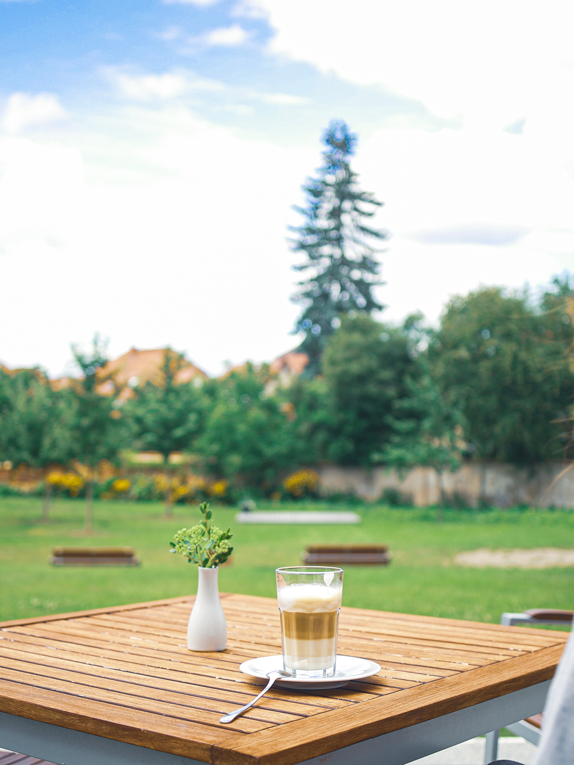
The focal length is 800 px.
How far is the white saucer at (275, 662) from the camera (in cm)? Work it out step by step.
Edges: (239, 668), (381, 668)
True size parallel to the image plane ≈ 31.6 cm
Size in pixels = 381 − 239 = 142 px
Depth = focal length × true size ÷ size in pixels = 800 × 31.6 ÷ 142 = 178.0 cm
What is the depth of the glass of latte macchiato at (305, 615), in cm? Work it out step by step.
Edges: (309, 566), (309, 676)
True size parallel to the image plane ≈ 24.3 cm
Size in pixels = 676 − 566 = 110 px
Depth = focal length × true size ÷ size in pixels = 800 × 24.3 ÷ 110 = 176.7 cm
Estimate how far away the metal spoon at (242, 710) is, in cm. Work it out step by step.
Edges: (222, 723), (283, 670)
True size parallel to the image plane ≈ 15.6 cm
Size in pixels = √((283 − 222)² + (723 − 670)²) = 81 px
Depth = focal length × true size ÷ size in pixels = 800 × 15.6 ÷ 81 = 154.1 cm
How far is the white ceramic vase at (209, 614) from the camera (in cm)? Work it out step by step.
Edges: (206, 567), (206, 651)
True size parallel to the image plane ≈ 22.4 cm
Size in pixels = 651 − 567 = 84 px
Depth = focal length × true size ÷ size in pixels = 800 × 22.4 ÷ 84 = 213.3 cm
